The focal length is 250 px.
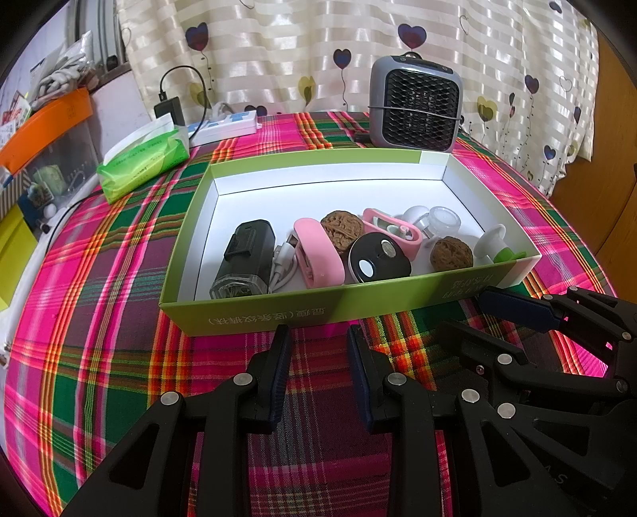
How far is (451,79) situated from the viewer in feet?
0.618

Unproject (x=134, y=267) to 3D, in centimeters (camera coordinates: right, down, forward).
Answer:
(-15.2, -0.2, 16.1)

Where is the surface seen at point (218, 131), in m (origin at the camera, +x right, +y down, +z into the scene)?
(-0.159, -0.221, 0.321)

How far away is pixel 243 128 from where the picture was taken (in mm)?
328

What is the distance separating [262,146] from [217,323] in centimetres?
26.7

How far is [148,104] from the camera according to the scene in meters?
0.325

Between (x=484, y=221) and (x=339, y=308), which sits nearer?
(x=339, y=308)

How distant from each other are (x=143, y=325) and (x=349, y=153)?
0.707ft

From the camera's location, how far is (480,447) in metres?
0.042

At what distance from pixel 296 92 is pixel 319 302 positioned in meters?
0.471

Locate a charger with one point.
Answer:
(174, 111)

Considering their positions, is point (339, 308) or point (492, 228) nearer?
point (339, 308)

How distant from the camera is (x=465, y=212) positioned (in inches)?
7.82

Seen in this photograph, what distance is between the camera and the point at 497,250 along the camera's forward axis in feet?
0.456

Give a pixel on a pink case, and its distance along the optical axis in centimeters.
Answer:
[319, 253], 13.4 centimeters

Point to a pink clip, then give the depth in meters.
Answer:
(394,231), 0.161 meters

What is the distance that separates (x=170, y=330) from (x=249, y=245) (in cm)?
7.3

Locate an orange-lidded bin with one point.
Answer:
(44, 119)

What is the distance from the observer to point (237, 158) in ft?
0.906

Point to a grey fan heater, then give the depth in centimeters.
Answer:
(416, 109), 22.6 centimeters

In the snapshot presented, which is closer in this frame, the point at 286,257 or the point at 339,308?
the point at 339,308

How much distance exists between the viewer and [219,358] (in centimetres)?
11.9

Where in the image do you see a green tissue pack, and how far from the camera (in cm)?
(145, 159), 23.7 cm
